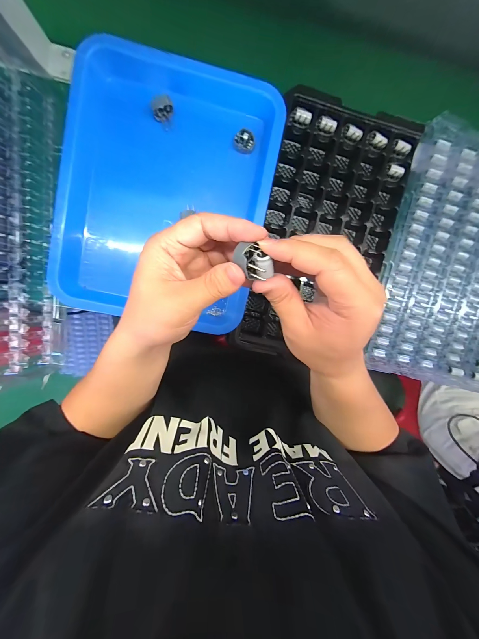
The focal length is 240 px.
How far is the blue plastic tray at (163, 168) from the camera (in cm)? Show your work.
Opposite edges: (163, 51), (118, 316)
Actual span ≈ 37.8 cm
Span in the image = √((163 − 118)² + (316 − 51)²) = 269 px
Distance = focal length × actual span ÷ span in the image = 240 × 37.8 ÷ 269 = 33.7 cm
